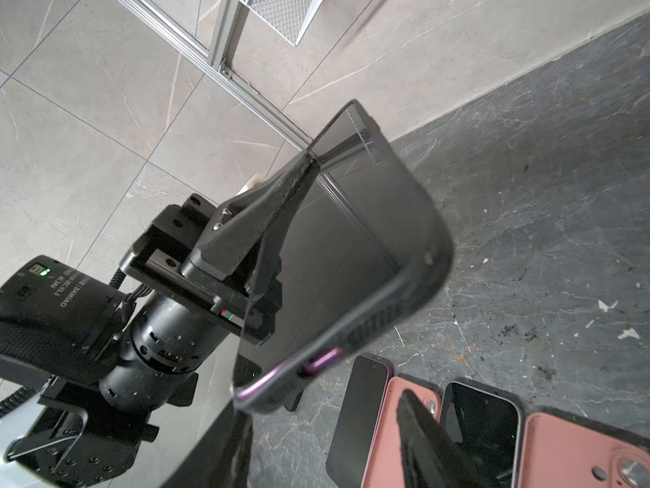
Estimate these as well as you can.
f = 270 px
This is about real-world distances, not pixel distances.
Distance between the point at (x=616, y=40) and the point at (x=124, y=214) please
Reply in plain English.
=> That's roughly 85.9 cm.
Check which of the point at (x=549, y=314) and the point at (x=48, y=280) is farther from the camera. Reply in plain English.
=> It would be the point at (x=549, y=314).
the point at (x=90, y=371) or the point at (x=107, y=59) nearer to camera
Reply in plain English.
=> I'd say the point at (x=90, y=371).
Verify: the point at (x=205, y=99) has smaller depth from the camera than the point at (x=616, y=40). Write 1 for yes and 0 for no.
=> 0
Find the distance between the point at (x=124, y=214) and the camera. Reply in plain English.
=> Roughly 61.0 cm from the viewpoint.
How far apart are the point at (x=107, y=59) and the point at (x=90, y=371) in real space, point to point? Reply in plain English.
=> About 72.2 cm.
